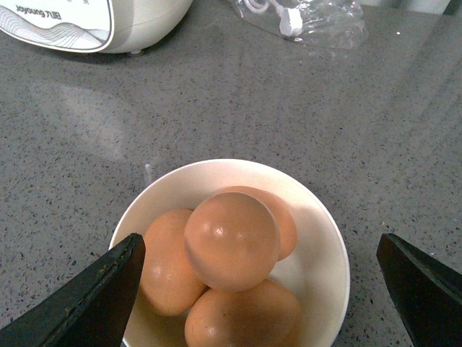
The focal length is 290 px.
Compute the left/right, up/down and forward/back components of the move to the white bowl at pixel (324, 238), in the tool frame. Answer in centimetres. It's 4.3 cm to the right, 3.7 cm down and 4.3 cm forward in the gripper's frame.
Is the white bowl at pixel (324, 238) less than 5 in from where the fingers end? Yes
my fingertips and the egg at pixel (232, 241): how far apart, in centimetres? My estimate: 1.2 cm.
